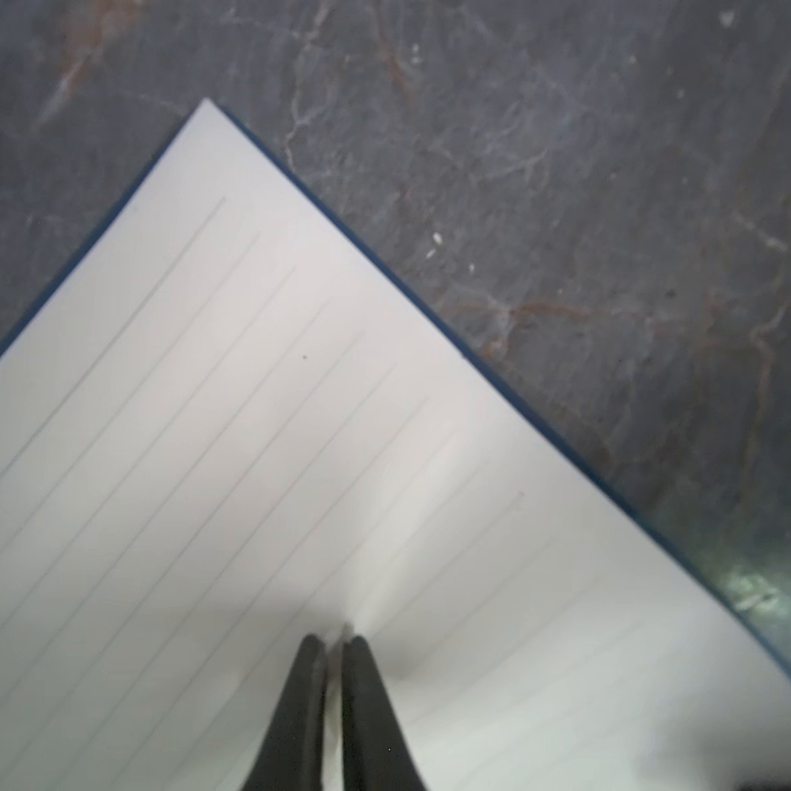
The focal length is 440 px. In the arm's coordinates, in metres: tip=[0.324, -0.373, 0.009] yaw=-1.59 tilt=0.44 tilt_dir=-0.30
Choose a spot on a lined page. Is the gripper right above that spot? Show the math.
Lined page: at (228, 465)
Where the gripper would land: (336, 650)
Error right in the picture ≈ -0.023 m
Error up in the picture ≈ 0.037 m
Picture right, in the arm's axes = (cos(yaw), sin(yaw)) = (cos(-1.59), sin(-1.59)) = (-0.019, -1.000)
Picture up, in the arm's axes = (-sin(yaw), cos(yaw)) = (1.000, -0.019)
Move = error right × picture right + error up × picture up = -0.023 × (-0.019, -1.000) + 0.037 × (1.000, -0.019) = (0.037, 0.022) m
New position = tip + move = (0.324, -0.373) + (0.037, 0.022) = (0.361, -0.351) m
Distance to move = √(0.037² + 0.022²) = 0.043 m
Lined up (within 0.02 m)? 0.043 ≥ 0.02, so no
